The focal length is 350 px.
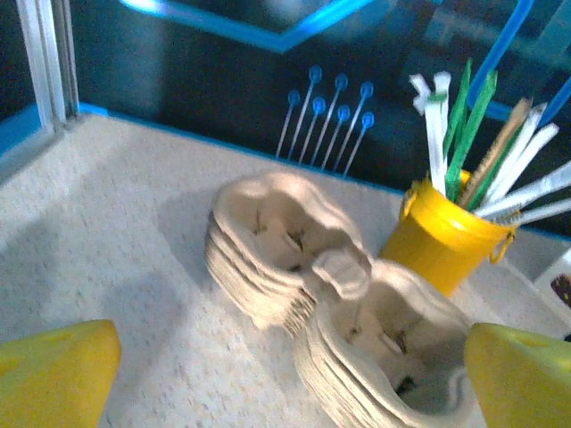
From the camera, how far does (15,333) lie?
23.7 cm

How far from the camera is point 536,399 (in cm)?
6.8

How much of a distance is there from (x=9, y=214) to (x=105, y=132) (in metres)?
0.177

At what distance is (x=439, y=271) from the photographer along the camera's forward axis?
341 millimetres

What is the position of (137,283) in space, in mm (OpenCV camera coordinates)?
(-125, 59, 293)

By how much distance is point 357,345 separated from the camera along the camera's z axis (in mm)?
247

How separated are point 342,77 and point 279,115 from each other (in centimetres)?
10.1

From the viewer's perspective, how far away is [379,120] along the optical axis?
49.8 cm

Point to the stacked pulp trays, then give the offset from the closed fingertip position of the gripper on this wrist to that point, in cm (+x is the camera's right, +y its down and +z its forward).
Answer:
(268, 232), offset (-1.6, -1.8, 20.9)

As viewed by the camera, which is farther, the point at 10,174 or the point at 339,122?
the point at 339,122

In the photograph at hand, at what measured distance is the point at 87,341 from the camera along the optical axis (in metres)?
0.081

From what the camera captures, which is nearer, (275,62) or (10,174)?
(10,174)

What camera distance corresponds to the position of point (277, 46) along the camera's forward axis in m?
0.447

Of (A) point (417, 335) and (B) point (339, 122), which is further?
(B) point (339, 122)

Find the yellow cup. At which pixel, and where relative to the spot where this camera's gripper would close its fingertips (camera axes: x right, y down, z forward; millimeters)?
[442,250], offset (148, 1, 236)

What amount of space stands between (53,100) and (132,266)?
1.053 feet

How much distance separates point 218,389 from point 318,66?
39.5 cm

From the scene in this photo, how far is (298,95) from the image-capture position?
482 millimetres

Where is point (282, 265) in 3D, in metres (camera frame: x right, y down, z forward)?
(-0.002, 0.041, 0.278)
